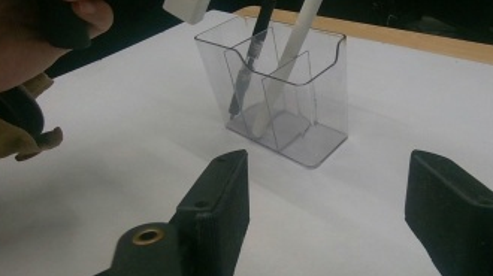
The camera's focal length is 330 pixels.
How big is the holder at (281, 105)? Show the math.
True size: about 11.7 cm
Edges: (271, 23), (271, 148)
Size in pixels = 148 - 23 = 125 px
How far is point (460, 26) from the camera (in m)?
1.869
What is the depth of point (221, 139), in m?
0.343
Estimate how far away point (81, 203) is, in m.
0.294
